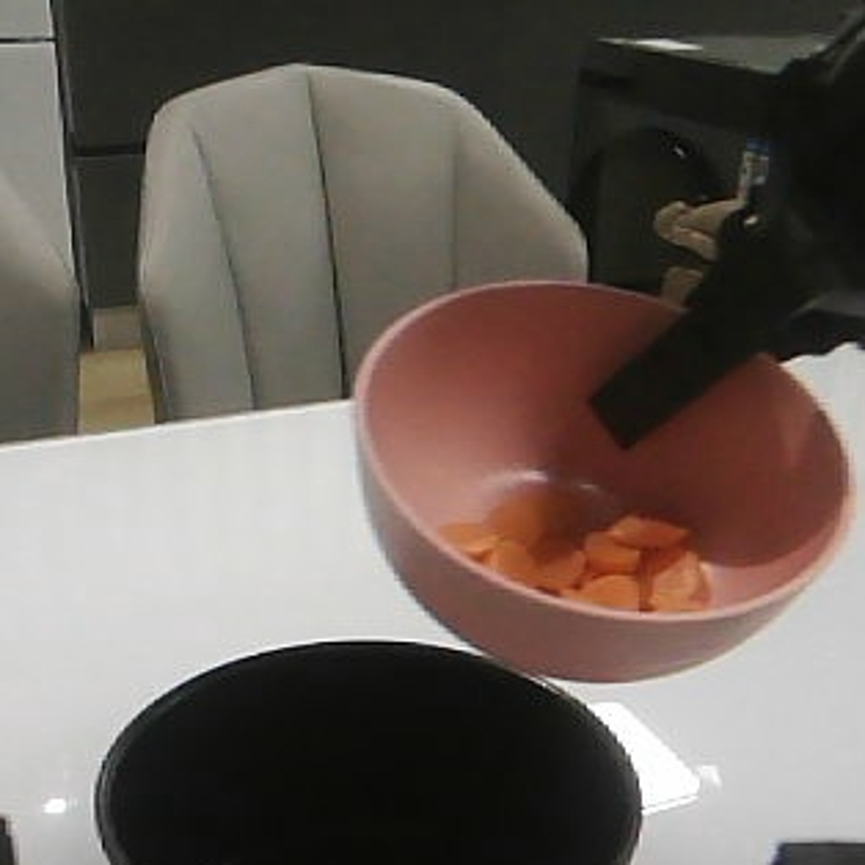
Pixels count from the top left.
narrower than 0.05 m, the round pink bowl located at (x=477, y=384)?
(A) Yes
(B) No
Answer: (B) No
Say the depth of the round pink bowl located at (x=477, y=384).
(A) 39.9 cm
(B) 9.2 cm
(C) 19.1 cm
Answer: (A) 39.9 cm
